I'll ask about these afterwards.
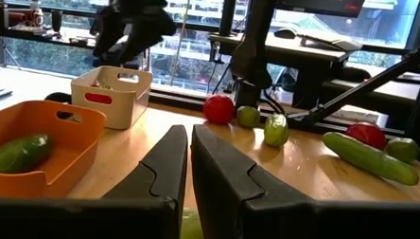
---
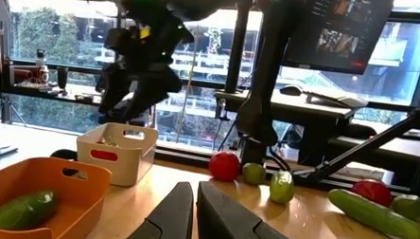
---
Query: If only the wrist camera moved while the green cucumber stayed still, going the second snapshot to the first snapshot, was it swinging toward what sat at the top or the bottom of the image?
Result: the bottom
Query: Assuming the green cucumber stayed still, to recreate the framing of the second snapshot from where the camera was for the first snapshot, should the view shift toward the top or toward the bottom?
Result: toward the top
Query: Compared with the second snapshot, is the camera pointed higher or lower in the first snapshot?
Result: lower
